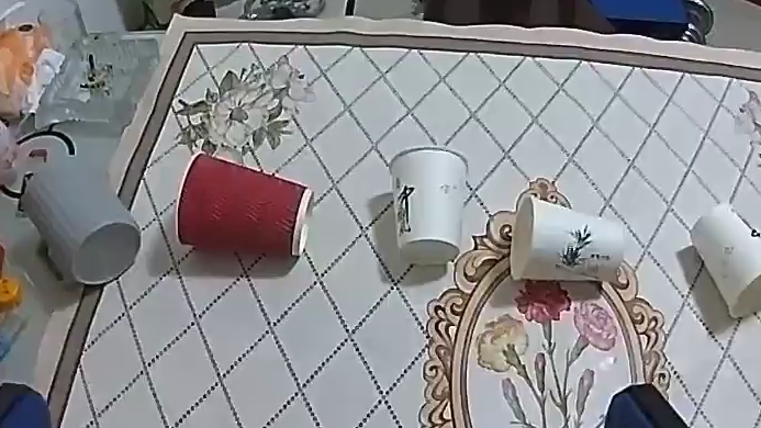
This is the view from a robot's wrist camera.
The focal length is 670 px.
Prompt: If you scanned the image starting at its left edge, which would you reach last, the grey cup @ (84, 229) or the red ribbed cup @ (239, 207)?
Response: the red ribbed cup

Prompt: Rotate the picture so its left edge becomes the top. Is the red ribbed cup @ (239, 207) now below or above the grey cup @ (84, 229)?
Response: below

